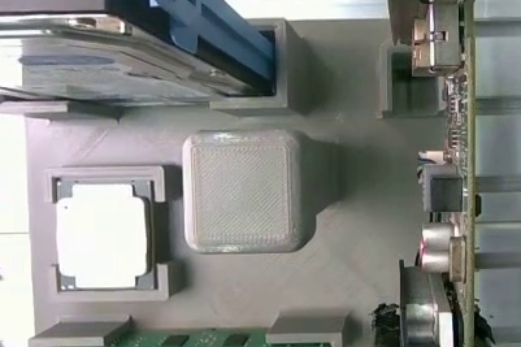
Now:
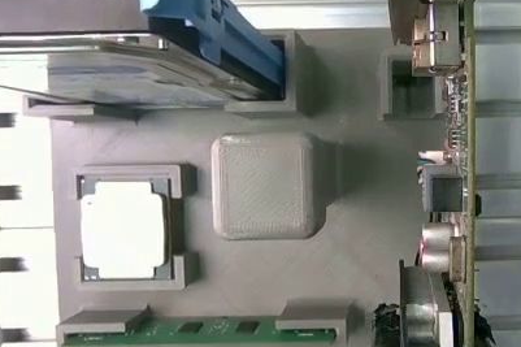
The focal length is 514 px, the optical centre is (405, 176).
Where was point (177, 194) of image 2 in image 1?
[160, 197]
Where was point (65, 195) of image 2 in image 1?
[40, 198]
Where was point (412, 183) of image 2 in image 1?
[412, 184]
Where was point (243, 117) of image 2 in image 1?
[230, 115]
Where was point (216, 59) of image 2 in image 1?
[191, 47]
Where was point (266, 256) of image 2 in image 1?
[257, 264]
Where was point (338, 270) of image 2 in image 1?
[334, 279]
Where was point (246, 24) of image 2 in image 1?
[228, 9]
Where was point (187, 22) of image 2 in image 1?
[152, 2]
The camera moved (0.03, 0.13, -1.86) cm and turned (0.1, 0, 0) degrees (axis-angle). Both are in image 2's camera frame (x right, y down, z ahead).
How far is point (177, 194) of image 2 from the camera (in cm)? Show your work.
In image 1: (160, 197)
Lens distortion: small
Without the rotation = (160, 197) rotated by (-0.1, 0, 0) degrees = (160, 198)
Disparity in x = 160 - 177 = -17 px
Pixels from centre = 160 - 405 = -245 px
Depth = (focal length · move right - pixels from centre · move ahead) / disparity = (514 · 0.03 - (-245) · (-1.86)) / (-17) = (15.42 - 455.7) / (-17) = -440.28 / (-17) = 25.9 cm
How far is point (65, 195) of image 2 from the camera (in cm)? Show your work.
In image 1: (40, 198)
Lens distortion: too large to triangulate
Depth by eye ≈ 27.2 cm
